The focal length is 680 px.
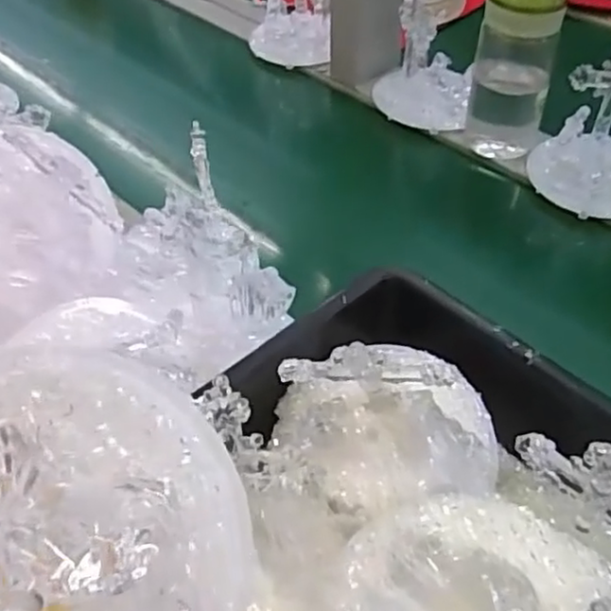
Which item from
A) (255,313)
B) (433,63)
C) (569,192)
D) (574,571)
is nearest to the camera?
(574,571)

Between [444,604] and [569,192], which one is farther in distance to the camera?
[569,192]

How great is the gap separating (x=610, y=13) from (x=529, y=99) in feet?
1.135

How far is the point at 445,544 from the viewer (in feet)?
0.945

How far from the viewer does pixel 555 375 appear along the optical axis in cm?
37.5

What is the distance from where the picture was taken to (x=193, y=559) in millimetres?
208

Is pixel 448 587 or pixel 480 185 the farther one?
pixel 480 185

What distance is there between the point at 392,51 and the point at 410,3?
0.087 metres

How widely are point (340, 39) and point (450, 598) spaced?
0.748 metres

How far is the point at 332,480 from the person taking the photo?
37.7cm

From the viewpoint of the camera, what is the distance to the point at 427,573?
0.289m

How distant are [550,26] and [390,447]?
42.0 cm

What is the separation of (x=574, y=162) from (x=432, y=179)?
0.566 ft

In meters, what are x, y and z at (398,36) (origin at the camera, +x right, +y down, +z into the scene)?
(0.109, -0.312, 0.798)

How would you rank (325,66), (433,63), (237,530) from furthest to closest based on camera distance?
(325,66)
(433,63)
(237,530)

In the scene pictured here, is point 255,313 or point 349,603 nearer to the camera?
point 349,603

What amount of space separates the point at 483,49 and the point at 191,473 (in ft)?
1.938

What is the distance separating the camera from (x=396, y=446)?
1.242ft

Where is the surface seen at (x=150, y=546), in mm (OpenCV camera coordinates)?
(-47, 73, 208)

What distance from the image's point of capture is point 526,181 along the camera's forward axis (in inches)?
26.33

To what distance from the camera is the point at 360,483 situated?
1.228 ft

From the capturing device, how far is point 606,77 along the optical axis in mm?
618

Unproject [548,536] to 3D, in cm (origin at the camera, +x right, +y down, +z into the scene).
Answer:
(10.5, 10.0, 28.6)
